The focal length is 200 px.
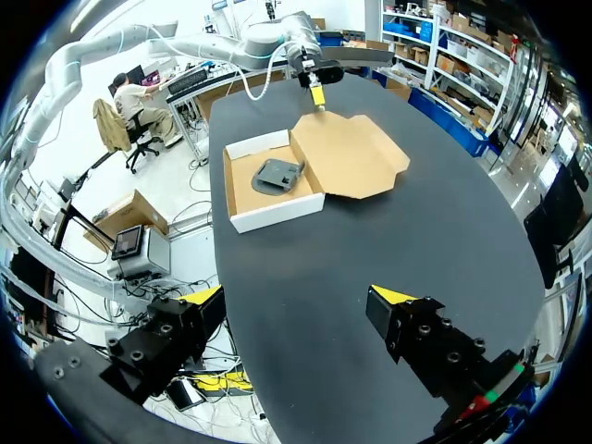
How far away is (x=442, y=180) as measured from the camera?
13.10 inches

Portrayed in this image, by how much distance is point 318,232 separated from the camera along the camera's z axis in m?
0.291

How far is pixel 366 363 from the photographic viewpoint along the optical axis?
0.187 metres

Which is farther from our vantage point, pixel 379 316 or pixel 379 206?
pixel 379 206

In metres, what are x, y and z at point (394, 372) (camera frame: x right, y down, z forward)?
(0.125, 0.194, 0.173)

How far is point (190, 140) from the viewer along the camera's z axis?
1.342m

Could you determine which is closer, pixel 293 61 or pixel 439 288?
pixel 439 288

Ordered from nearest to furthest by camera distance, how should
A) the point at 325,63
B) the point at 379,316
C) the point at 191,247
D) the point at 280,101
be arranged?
1. the point at 379,316
2. the point at 325,63
3. the point at 280,101
4. the point at 191,247

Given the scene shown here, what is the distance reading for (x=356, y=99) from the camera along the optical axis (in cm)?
54.7

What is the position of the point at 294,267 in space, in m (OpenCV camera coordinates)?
(-0.005, 0.062, 0.264)

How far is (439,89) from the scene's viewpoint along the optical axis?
1.825 meters

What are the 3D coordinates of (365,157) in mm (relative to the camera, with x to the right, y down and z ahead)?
(121, -116, 320)

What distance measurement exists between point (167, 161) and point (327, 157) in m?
2.154

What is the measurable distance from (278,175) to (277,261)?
15.4 cm

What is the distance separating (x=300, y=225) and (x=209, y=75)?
62.42 inches

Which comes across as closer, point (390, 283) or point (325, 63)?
point (390, 283)

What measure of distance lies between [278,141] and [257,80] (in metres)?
1.317

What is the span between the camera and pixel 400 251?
0.862 ft

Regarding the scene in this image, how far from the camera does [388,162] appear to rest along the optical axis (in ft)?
1.017

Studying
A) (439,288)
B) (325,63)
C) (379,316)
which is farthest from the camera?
(325,63)

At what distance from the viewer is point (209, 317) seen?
83mm

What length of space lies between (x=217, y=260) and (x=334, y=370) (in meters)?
0.227

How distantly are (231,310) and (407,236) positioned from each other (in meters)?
0.284
